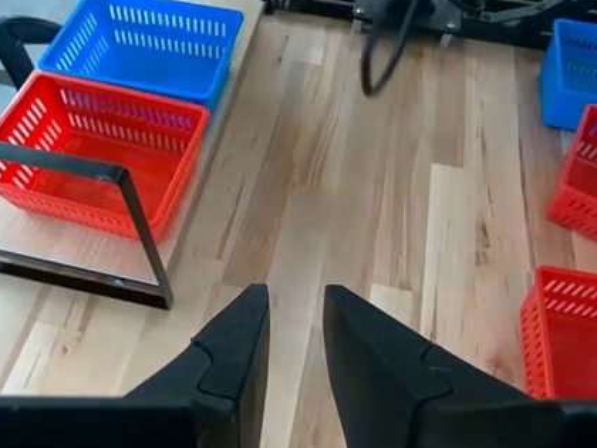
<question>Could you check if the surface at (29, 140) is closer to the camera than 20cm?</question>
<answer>no</answer>
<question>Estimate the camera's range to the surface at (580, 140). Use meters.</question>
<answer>0.440m</answer>
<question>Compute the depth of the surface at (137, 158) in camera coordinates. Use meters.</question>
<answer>0.400m</answer>
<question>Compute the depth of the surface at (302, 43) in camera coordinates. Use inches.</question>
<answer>22.1in</answer>
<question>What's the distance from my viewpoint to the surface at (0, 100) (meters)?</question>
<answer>1.630m</answer>
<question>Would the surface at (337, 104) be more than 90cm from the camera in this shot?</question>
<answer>no</answer>
